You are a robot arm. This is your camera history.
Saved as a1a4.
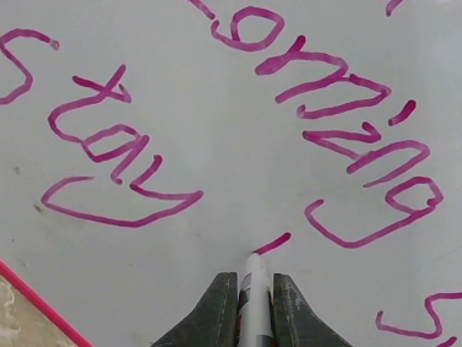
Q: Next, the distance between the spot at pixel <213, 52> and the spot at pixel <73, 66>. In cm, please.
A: 5.0 centimeters
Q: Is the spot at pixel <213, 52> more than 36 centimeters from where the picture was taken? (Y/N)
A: N
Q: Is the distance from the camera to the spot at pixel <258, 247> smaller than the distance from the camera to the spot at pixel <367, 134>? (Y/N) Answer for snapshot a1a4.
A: N
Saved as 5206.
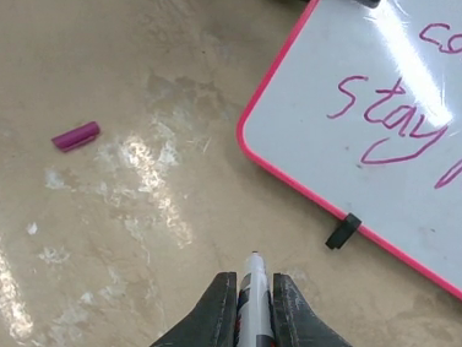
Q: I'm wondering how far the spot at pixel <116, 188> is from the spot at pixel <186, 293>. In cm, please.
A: 11.4 centimeters
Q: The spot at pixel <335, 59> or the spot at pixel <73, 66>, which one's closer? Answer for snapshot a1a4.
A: The spot at pixel <335, 59>
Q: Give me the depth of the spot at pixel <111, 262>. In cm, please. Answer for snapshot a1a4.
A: 19.8 centimeters
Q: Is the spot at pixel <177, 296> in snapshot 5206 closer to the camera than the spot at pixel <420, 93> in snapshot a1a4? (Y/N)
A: N
